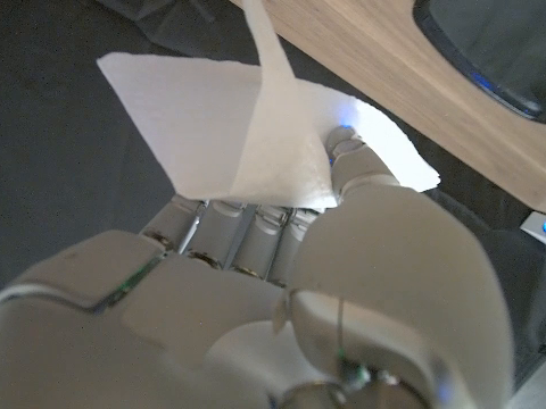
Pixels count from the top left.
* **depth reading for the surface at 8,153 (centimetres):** 42
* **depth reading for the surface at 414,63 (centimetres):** 28
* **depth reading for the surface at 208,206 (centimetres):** 11
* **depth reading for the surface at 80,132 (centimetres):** 43
